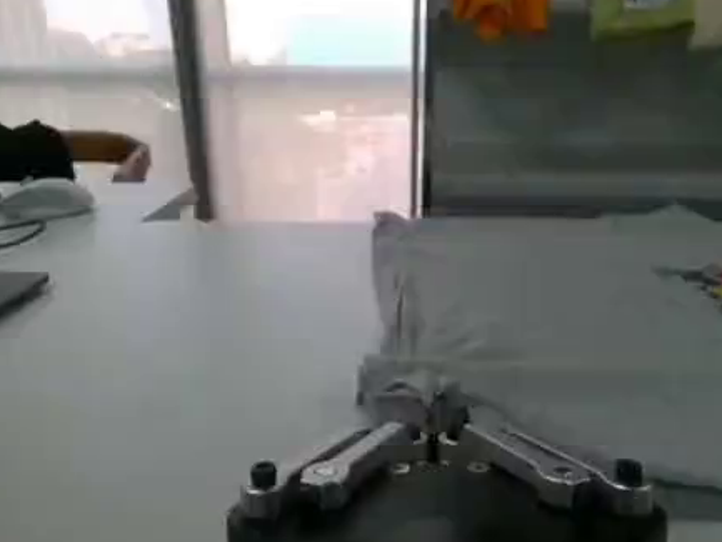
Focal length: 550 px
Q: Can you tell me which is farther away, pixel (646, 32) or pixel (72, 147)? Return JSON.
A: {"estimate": "pixel (72, 147)"}
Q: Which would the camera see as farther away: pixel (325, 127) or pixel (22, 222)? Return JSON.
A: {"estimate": "pixel (325, 127)"}
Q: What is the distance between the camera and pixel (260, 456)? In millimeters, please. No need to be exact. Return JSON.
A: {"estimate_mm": 269}
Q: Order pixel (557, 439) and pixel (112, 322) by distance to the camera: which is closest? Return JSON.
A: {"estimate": "pixel (557, 439)"}
